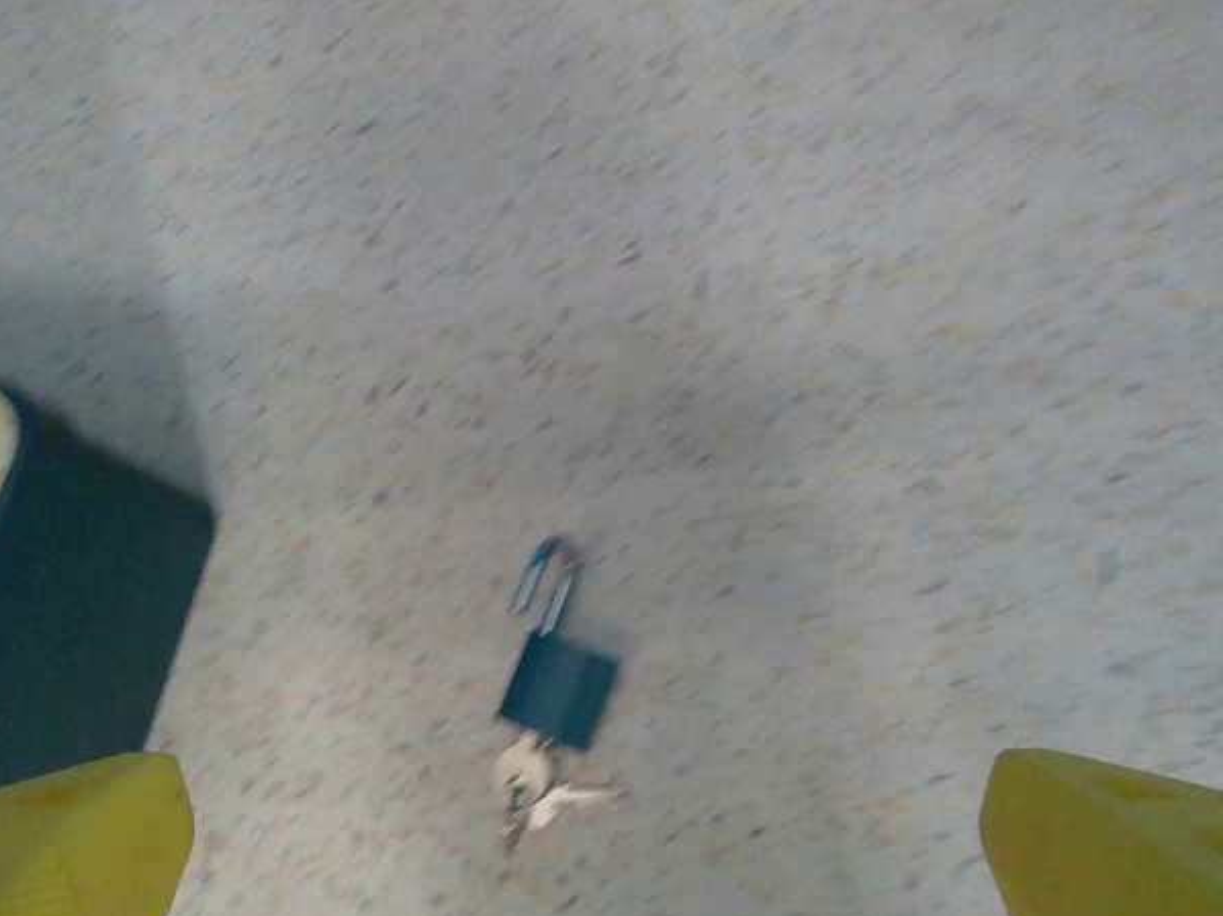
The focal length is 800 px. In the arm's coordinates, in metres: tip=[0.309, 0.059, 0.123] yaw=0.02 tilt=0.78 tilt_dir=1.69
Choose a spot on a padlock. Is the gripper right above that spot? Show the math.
Padlock: pixel (561, 681)
Going straight down, the gripper lands at: (627, 774)
Error right in the picture ≈ -0.016 m
Error up in the picture ≈ 0.022 m
Picture right, in the arm's axes = (cos(yaw), sin(yaw)) = (cos(0.02), sin(0.02)) = (1.000, 0.020)
Picture up, in the arm's axes = (-sin(yaw), cos(yaw)) = (-0.020, 1.000)
Move = error right × picture right + error up × picture up = -0.016 × (1.000, 0.020) + 0.022 × (-0.020, 1.000) = (-0.016, 0.022) m
New position = tip + move = (0.309, 0.059) + (-0.016, 0.022) = (0.293, 0.081) m
Length of the move = √((-0.016)² + 0.022²) = 0.027 m
Lined up (within 0.02 m)? 0.027 ≥ 0.02, so no
